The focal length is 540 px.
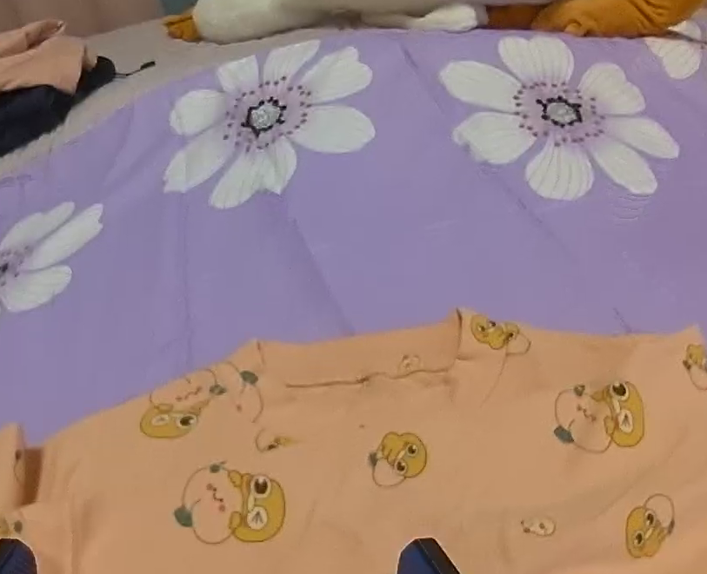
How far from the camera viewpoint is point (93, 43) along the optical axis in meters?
1.05

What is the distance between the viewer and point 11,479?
22.0cm

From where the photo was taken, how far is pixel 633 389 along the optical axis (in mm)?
227

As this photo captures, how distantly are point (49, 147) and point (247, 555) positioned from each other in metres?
0.61

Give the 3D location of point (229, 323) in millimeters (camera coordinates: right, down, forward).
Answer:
(-78, 23, 332)

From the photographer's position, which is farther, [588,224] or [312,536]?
[588,224]

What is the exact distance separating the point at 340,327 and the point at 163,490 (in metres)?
0.14

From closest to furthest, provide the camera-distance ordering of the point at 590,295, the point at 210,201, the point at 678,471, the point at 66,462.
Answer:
the point at 678,471, the point at 66,462, the point at 590,295, the point at 210,201

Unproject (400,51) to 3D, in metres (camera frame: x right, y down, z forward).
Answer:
(0.063, -0.258, 0.548)

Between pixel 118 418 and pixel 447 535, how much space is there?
0.19m

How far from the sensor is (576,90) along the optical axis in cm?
50.6

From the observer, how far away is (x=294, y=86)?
553 millimetres

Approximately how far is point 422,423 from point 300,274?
0.15 m

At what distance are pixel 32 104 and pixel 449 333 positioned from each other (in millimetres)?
602

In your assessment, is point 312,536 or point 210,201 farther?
point 210,201

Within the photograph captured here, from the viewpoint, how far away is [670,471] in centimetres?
19.2

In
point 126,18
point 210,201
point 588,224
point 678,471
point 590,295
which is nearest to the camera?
point 678,471

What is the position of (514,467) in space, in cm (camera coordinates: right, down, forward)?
(7.1, 7.2, 21.1)

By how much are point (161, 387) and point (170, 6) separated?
125.8cm

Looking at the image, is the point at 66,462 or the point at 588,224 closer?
the point at 66,462

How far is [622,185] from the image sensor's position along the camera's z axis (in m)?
0.40

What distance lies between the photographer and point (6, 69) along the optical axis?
56.7 cm

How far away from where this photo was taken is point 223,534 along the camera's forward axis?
20.8 cm
